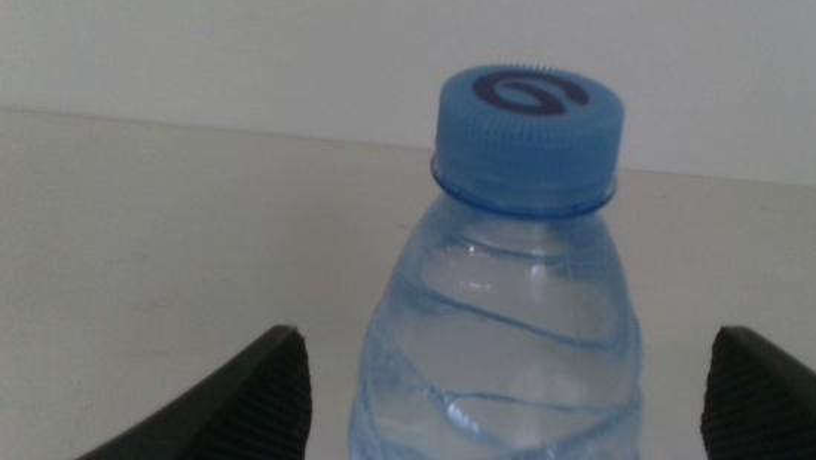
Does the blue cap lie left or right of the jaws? Right.
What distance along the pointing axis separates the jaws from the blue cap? 31.7 cm.
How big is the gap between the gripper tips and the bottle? 21.1 cm.
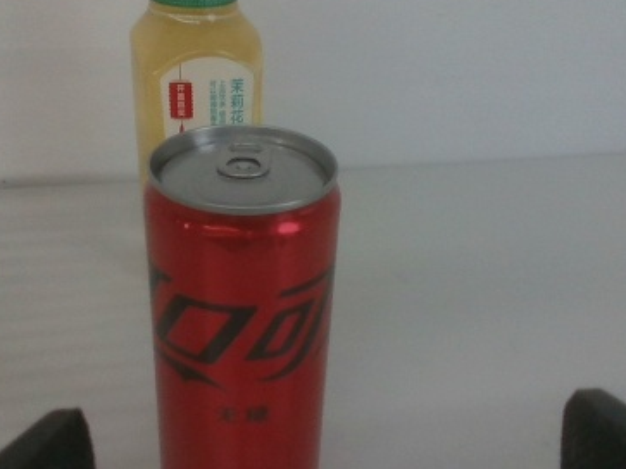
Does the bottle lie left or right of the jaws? Left.
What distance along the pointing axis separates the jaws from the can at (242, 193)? 10.7 cm.
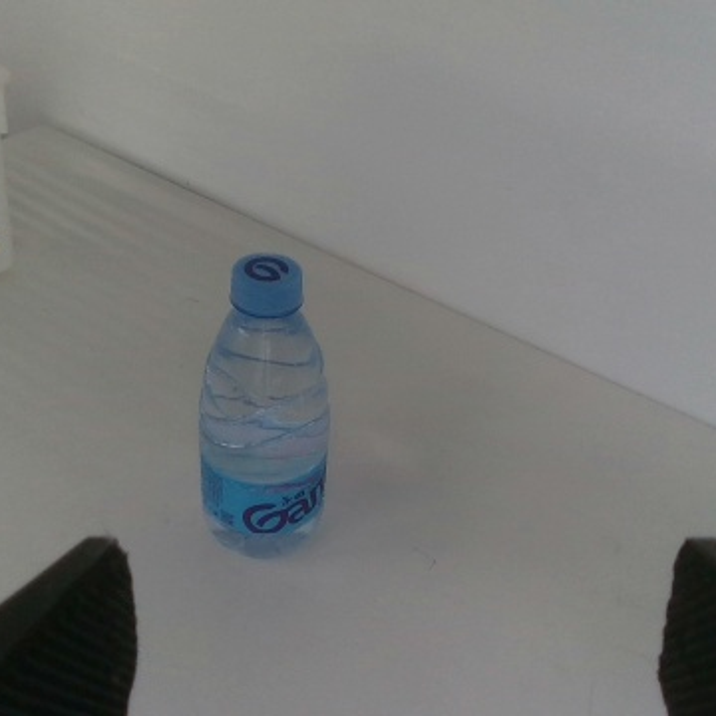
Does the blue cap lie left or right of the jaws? Left.
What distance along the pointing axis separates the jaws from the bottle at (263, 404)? 28.0 cm.
